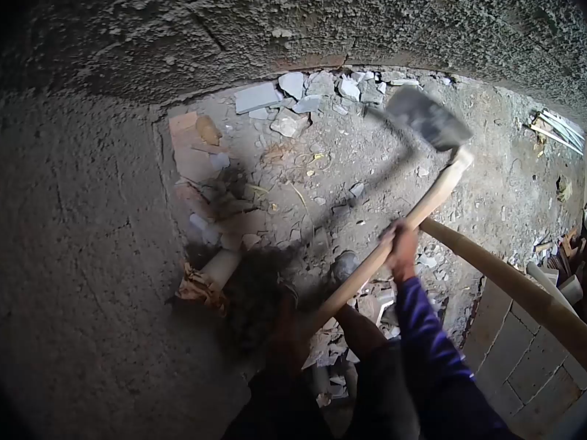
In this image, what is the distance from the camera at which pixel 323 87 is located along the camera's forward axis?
0.61 m

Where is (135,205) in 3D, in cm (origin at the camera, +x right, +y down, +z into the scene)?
(-43.7, -3.9, 51.4)

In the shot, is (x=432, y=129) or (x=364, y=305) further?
(x=364, y=305)

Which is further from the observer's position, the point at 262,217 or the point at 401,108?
the point at 262,217

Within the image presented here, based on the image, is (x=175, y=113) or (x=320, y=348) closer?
(x=175, y=113)

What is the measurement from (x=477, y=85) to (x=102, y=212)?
4.153 feet

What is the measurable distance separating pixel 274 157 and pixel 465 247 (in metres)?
0.63

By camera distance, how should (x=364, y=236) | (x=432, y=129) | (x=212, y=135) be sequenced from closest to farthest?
(x=432, y=129), (x=212, y=135), (x=364, y=236)

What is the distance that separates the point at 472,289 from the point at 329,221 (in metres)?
0.86

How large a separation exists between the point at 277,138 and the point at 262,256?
1.451 ft

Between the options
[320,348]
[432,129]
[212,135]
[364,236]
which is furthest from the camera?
[320,348]

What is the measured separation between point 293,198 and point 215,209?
0.917ft

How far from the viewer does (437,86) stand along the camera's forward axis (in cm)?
59.5

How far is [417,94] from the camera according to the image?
1.375 ft

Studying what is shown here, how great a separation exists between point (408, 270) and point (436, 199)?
18.3cm

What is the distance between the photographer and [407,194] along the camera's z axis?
0.74 metres

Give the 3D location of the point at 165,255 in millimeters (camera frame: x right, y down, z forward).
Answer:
(-404, 111, 625)

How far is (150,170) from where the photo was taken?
59.4cm

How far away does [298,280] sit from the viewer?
912 millimetres

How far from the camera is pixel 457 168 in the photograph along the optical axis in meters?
0.45

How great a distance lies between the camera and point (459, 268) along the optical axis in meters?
0.81

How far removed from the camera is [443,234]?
57.7 centimetres

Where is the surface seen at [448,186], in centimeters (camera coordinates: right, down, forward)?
(36.8, -8.0, 44.3)
